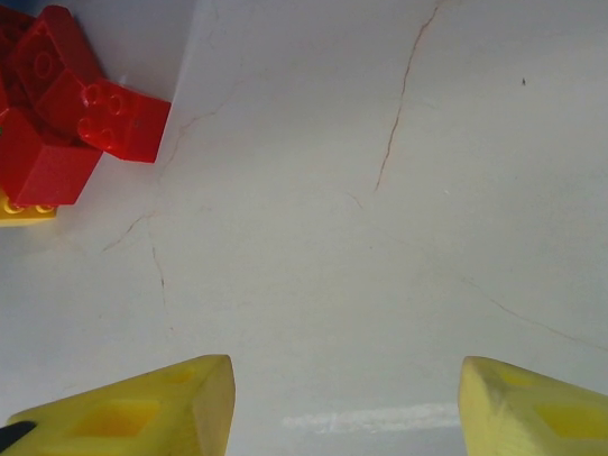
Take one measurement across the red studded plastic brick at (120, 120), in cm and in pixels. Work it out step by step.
Real span ≈ 3.1 cm
Edges: (109, 153), (131, 91)
Span in pixels = √((131 - 109)² + (153 - 91)²) = 66 px
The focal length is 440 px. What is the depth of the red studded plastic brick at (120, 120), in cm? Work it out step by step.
Depth = focal length × real span / span in pixels = 440 × 3.1 / 66 = 20.7 cm
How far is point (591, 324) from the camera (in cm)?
14.6
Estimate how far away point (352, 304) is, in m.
0.180
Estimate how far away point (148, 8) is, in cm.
21.8
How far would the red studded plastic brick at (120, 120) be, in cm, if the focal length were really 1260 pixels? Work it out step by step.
Depth = focal length × real span / span in pixels = 1260 × 3.1 / 66 = 59.2 cm
